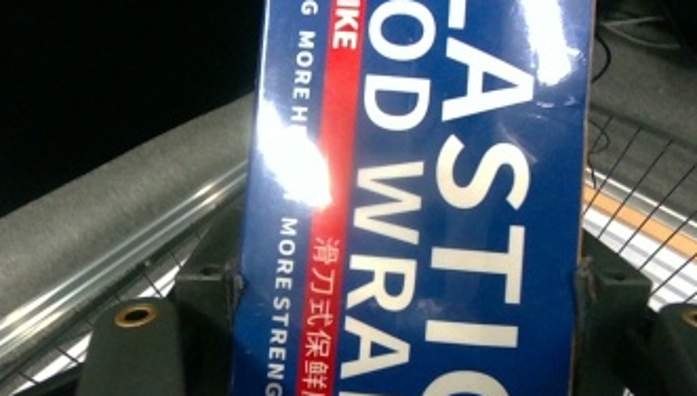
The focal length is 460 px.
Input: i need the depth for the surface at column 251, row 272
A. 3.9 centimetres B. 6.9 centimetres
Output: B.
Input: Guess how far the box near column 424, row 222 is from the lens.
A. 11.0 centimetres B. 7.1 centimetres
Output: B.
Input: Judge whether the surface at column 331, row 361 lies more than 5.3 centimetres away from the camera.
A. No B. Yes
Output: B.
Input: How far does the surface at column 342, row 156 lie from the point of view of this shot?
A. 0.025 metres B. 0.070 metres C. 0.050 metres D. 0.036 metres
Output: B.
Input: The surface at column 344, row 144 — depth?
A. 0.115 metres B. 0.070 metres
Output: B.
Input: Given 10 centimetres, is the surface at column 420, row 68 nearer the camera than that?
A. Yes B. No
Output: A.
